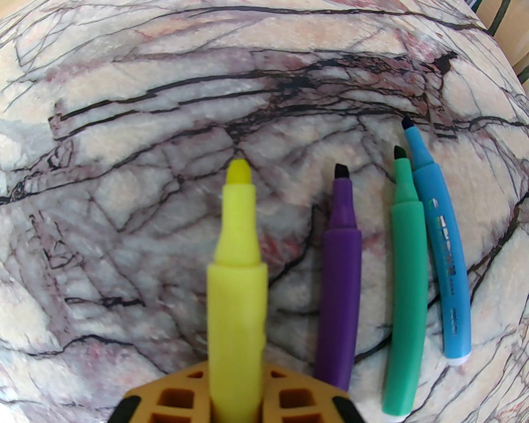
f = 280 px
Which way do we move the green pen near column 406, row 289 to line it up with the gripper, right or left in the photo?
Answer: left
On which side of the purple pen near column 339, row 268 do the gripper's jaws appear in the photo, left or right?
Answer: left
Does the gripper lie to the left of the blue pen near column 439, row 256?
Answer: yes
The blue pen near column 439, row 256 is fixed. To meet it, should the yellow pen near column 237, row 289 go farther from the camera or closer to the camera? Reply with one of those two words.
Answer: farther
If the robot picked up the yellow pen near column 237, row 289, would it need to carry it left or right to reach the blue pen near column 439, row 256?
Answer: right
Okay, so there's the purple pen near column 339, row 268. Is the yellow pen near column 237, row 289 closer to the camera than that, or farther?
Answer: closer
